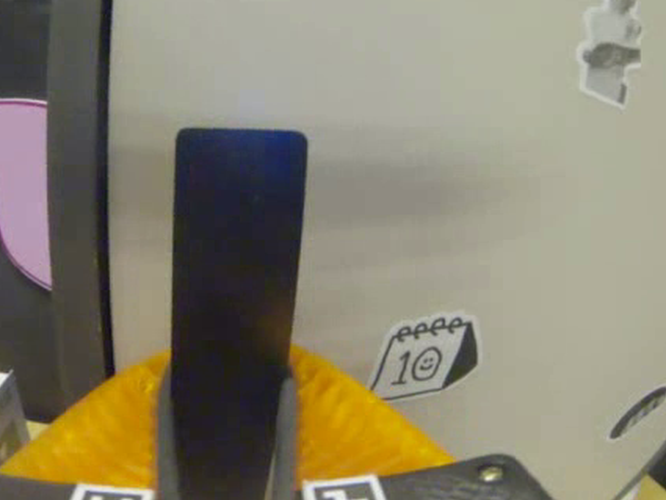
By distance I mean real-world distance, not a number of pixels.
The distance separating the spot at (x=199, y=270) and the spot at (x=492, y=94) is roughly 110 mm.
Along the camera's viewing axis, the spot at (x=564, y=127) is 167 mm out.
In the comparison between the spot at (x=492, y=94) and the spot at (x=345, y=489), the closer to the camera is the spot at (x=345, y=489).
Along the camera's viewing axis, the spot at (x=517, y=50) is 152 mm out.
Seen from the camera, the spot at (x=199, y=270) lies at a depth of 114 mm.
